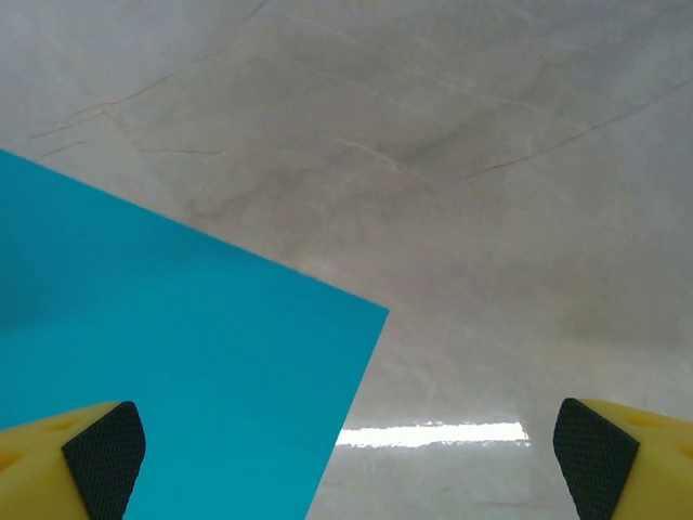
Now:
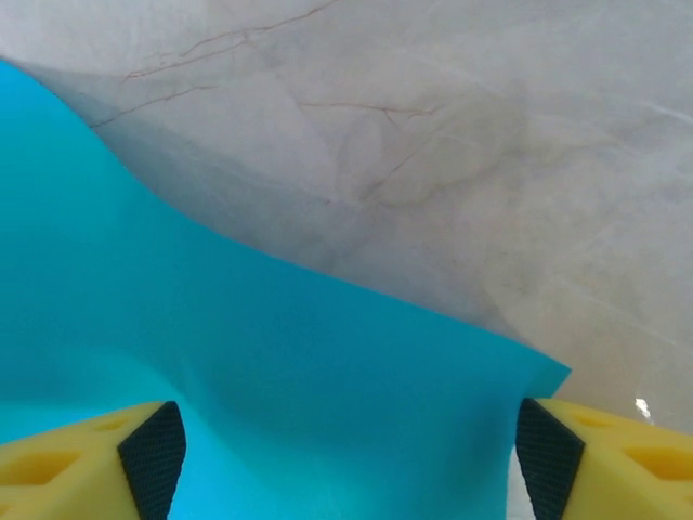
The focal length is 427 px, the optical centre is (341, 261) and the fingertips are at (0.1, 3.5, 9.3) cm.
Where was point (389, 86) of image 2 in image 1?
[192, 137]
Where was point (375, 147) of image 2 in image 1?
[189, 177]
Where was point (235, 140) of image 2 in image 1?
[102, 176]
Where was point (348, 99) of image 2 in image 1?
[169, 146]
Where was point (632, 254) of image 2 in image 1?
[353, 238]
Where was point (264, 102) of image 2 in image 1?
[118, 150]
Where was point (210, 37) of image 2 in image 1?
[81, 110]
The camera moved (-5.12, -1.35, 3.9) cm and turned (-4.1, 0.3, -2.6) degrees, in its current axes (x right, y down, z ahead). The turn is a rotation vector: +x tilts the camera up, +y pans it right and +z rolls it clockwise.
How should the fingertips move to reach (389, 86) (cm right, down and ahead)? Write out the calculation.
In image 1: (192, 137)
Lens distortion: small
Corrected for the turn = (192, 137) rotated by (4.1, -0.3, 2.6) degrees = (192, 96)
Parallax in x = 192 - 389 = -197 px
Pixels from centre = 192 - 341 = -149 px
Depth = (focal length * move right - pixels from centre * move ahead) / parallax = (427 * (-5.12) - (-149) * 3.9) / (-197) = (-2186.24 - (-581.1)) / (-197) = -1605.14 / (-197) = 8.1 cm
Right of the camera = (x - centre x) * depth / focal length = (389 - 341) * 8.1 / 427 = 0.9 cm
Down from the camera = (y - centre y) * depth / focal length = (86 - 261) * 8.1 / 427 = -3.3 cm
Offset = (right, down, depth) - fingertips = (0.9, -3.3, 8.1) - (0.1, 3.5, 9.3) = (0.8, -6.8, -1.2) cm
Would the fingertips close on that exact spot? no
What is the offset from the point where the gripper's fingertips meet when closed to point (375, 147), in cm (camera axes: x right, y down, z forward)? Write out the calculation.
In image 1: (189, 177)
Lens distortion: small
Corrected for the turn = (189, 177) rotated by (4.1, -0.3, 2.6) degrees = (189, 138)
Parallax in x = 189 - 375 = -186 px
Pixels from centre = 189 - 341 = -152 px
Depth = (focal length * move right - pixels from centre * move ahead) / parallax = (427 * (-5.12) - (-152) * 3.9) / (-186) = (-2186.24 - (-592.8)) / (-186) = -1593.44 / (-186) = 8.6 cm
Right of the camera = (x - centre x) * depth / focal length = (375 - 341) * 8.6 / 427 = 0.7 cm
Down from the camera = (y - centre y) * depth / focal length = (147 - 261) * 8.6 / 427 = -2.3 cm
Offset = (right, down, depth) - fingertips = (0.7, -2.3, 8.6) - (0.1, 3.5, 9.3) = (0.6, -5.8, -0.7) cm
Would the fingertips close on that exact spot? no
